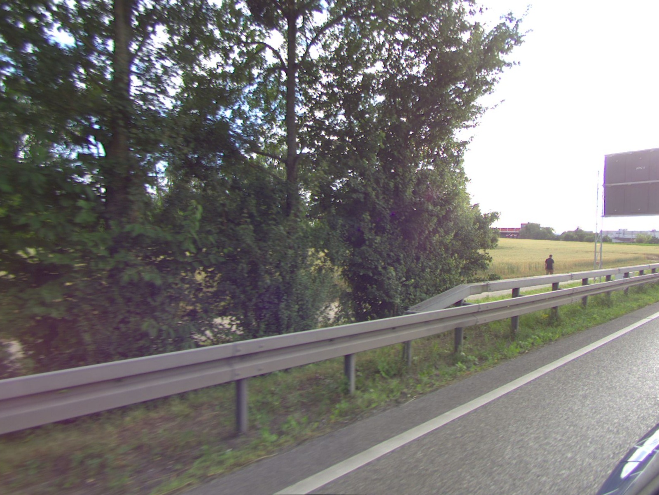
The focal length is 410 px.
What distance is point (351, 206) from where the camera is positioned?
8057 mm

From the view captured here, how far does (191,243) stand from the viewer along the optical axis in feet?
18.1

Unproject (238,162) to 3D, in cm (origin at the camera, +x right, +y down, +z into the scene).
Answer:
(-173, -156, 772)

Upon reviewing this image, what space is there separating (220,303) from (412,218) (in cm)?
451

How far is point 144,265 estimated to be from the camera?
494 centimetres

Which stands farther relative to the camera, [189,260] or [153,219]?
[153,219]

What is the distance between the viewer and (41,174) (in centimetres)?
407

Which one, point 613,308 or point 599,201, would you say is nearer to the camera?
point 613,308

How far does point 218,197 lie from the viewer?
18.7 feet

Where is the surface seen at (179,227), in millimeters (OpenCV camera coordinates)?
(-2011, -261, 5414)

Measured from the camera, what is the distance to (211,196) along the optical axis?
22.1 ft

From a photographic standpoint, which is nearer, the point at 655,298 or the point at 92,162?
the point at 92,162

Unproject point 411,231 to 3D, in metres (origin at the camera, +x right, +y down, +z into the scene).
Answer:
(1.68, -0.32, 8.47)

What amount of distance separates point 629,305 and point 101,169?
39.3 ft

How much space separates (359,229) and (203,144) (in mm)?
3214

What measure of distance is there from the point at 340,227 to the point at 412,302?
2.45 metres

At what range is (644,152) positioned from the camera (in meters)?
23.7

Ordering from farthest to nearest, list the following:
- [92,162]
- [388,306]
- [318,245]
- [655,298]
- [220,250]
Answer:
1. [655,298]
2. [388,306]
3. [318,245]
4. [220,250]
5. [92,162]

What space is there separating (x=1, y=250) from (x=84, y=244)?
99 cm

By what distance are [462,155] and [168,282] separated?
8.06m

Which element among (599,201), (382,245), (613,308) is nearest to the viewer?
(382,245)

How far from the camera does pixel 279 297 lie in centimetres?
625

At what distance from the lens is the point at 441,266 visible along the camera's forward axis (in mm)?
9161
